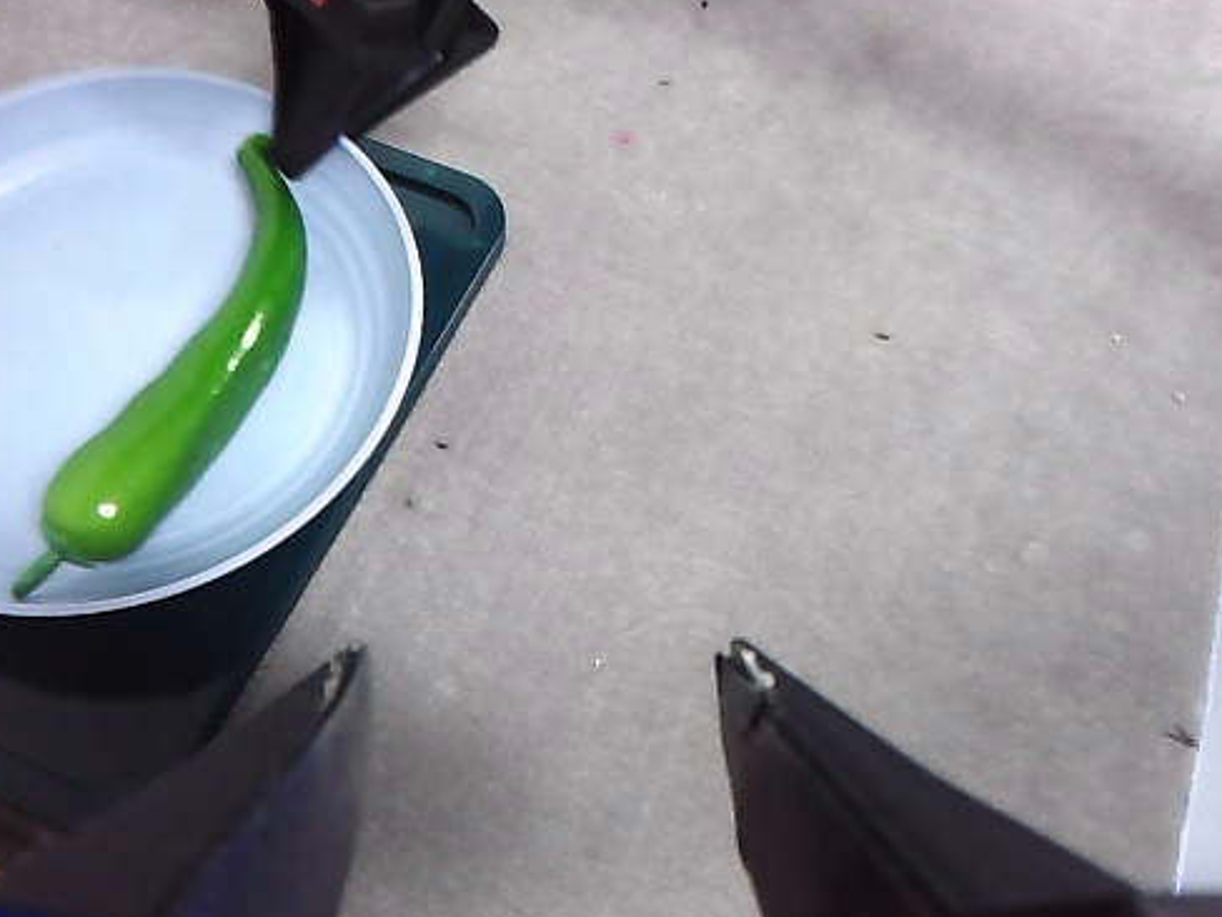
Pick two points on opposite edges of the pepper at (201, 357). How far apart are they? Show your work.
Actual size ≈ 13.8 cm
Endpoints: (84, 564), (292, 198)
Size in pixels = √((292 - 84)² + (564 - 198)²) = 421 px
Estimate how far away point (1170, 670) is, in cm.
35.4
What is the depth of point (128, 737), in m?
0.34
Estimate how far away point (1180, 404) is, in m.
0.40
